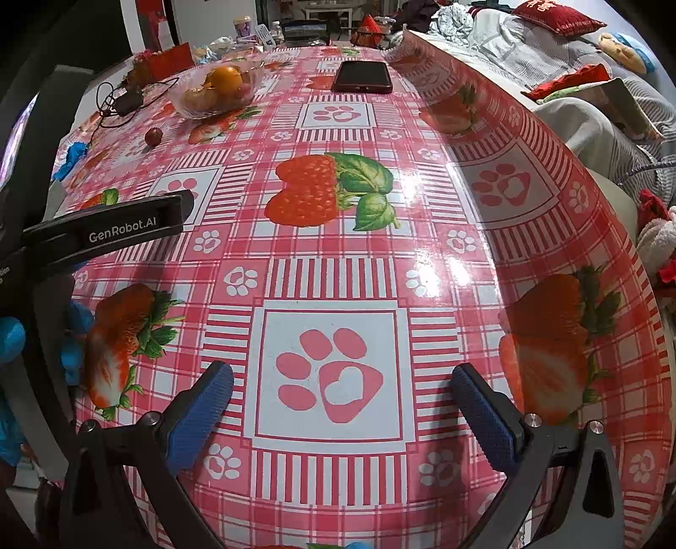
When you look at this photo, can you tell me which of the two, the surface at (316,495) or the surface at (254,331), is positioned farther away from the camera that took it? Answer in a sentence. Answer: The surface at (254,331) lies farther out.
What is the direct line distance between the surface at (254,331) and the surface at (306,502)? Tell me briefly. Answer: 8 cm or so.
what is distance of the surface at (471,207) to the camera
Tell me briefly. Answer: Looks like 16 cm.
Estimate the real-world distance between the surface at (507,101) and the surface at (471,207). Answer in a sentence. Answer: I get 11 cm.
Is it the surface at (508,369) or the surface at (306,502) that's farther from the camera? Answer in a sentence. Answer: The more distant is the surface at (508,369).
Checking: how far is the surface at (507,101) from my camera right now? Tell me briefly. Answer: Around 14 cm.
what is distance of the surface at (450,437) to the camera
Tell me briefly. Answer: Estimated at 10 cm.
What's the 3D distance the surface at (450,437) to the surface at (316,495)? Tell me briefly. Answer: Just about 6 cm.
